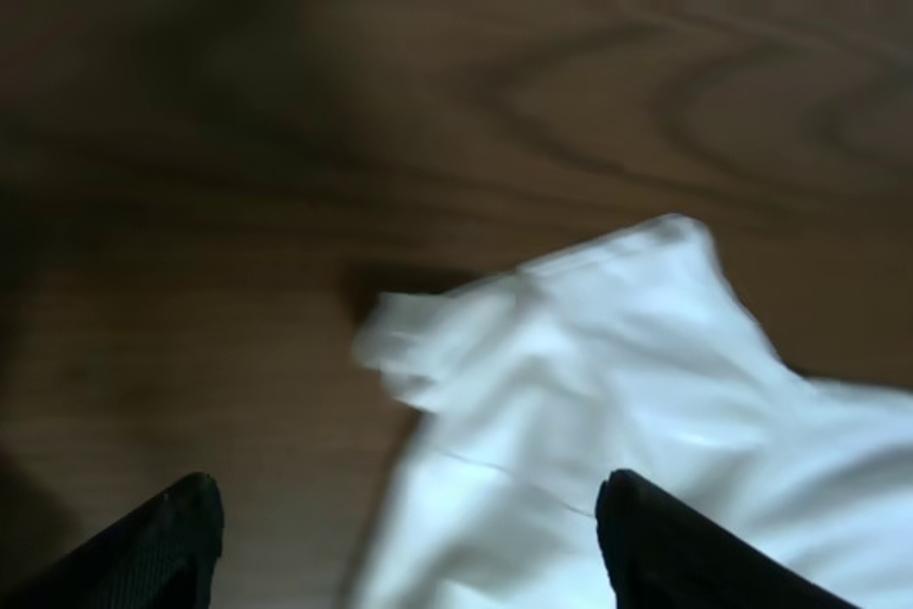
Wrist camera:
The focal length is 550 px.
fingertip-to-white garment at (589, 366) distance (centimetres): 14.1
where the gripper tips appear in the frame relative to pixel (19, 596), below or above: above
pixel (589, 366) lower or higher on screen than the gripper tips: higher
